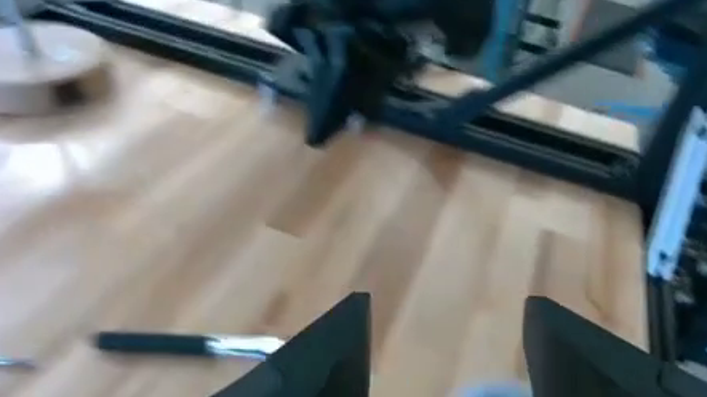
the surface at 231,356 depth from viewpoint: 32.8 centimeters
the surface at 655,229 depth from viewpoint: 42.7 centimeters
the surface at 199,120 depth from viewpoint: 54.2 centimeters
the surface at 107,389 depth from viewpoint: 30.5 centimeters
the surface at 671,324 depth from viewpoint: 37.4 centimeters
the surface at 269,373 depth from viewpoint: 6.9 centimeters
